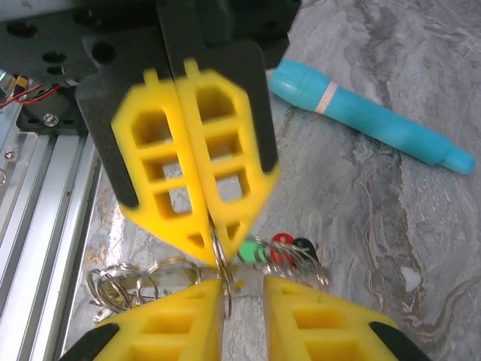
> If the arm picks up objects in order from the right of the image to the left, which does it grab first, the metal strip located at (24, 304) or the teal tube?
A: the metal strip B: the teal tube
B
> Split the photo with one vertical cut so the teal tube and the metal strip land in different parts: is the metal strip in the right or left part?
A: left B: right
A
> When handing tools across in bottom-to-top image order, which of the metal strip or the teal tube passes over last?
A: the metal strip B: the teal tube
B
